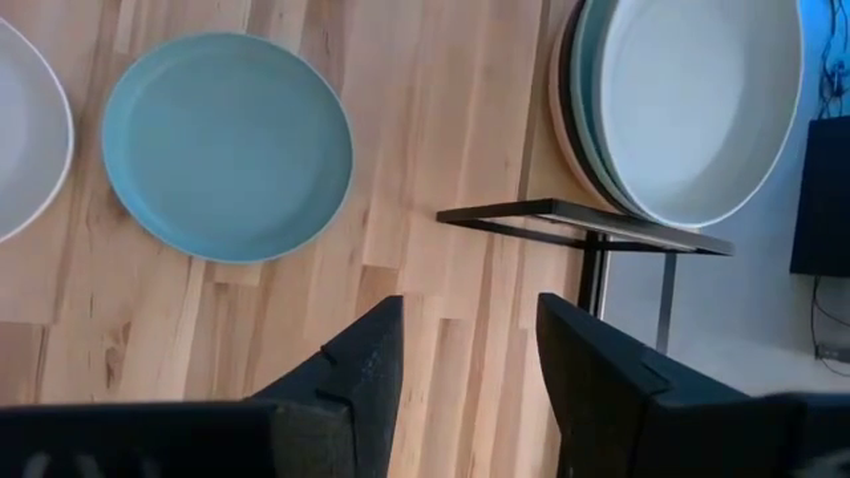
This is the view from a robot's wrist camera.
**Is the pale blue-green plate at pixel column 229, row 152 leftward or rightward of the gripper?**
left

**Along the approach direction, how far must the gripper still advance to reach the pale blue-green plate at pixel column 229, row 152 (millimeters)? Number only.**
266

